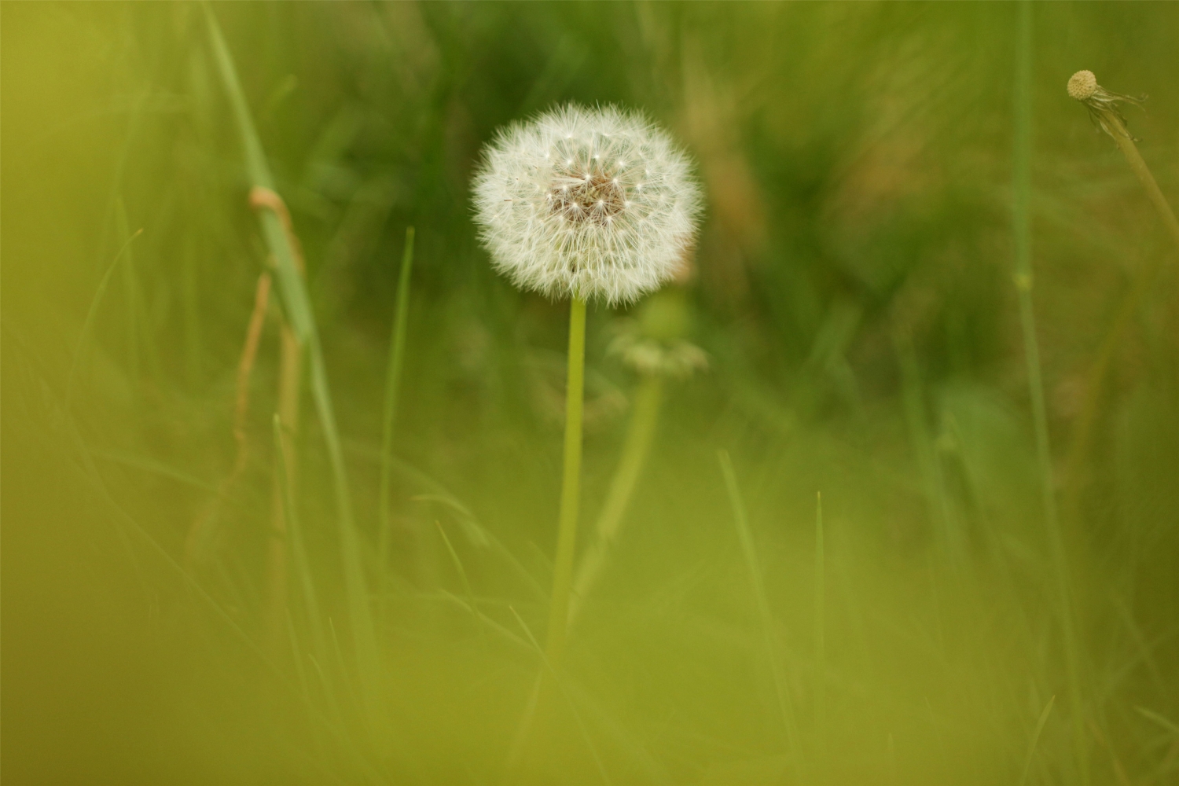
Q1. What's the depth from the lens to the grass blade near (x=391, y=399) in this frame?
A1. 8.6 in.

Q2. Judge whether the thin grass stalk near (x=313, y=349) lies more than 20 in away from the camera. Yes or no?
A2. No.

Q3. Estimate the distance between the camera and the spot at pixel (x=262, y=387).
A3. 11.3 in.

